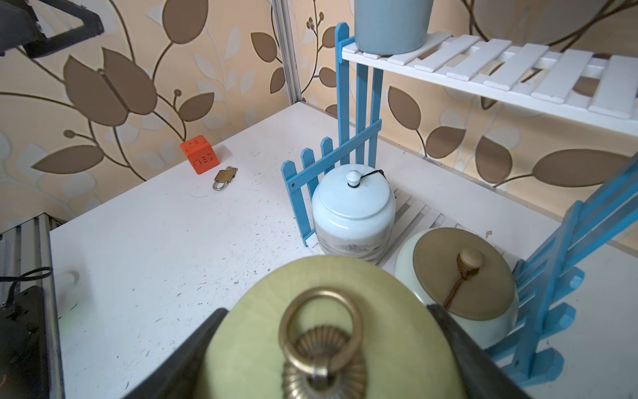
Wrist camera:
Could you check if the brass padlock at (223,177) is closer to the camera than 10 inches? No
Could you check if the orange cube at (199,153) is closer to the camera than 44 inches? Yes
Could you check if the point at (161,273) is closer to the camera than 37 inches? Yes
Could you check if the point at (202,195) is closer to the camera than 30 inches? Yes
